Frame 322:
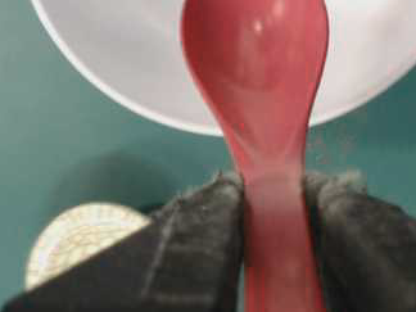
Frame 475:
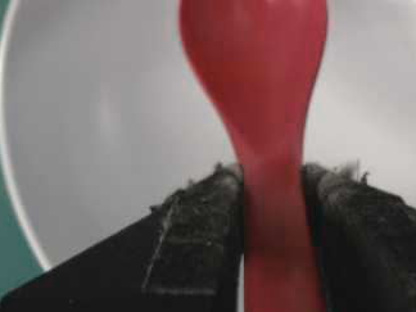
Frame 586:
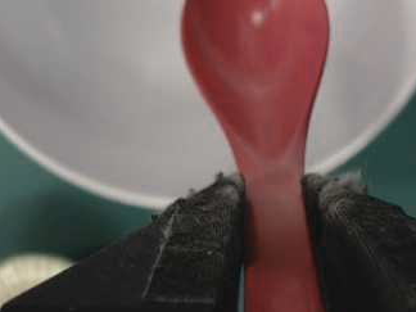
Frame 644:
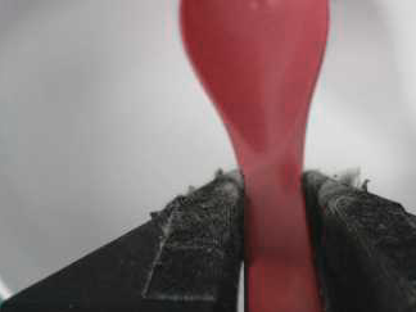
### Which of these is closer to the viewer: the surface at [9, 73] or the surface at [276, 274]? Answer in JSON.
{"estimate": "surface at [276, 274]"}

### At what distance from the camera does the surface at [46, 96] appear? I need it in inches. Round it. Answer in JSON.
{"estimate_in": 9}

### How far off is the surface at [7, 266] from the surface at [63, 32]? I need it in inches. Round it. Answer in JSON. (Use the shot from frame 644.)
{"estimate_in": 3}

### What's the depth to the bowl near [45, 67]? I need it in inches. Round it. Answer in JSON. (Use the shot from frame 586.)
{"estimate_in": 10}

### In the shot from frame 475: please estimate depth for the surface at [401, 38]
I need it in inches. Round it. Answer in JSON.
{"estimate_in": 10}

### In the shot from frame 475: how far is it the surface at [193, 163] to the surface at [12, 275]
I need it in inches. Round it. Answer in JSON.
{"estimate_in": 3}

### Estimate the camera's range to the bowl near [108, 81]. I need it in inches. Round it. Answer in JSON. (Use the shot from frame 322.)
{"estimate_in": 11}

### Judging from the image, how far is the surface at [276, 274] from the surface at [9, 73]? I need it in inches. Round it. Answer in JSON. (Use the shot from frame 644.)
{"estimate_in": 4}

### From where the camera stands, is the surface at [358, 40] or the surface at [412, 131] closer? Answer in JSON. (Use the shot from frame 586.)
{"estimate": "surface at [358, 40]"}

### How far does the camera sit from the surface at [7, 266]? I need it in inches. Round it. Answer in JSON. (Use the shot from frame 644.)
{"estimate_in": 8}

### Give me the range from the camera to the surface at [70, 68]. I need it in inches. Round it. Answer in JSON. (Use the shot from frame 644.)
{"estimate_in": 9}

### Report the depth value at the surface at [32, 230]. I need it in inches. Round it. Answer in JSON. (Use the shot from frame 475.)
{"estimate_in": 8}

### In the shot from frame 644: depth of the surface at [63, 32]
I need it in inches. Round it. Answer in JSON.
{"estimate_in": 9}

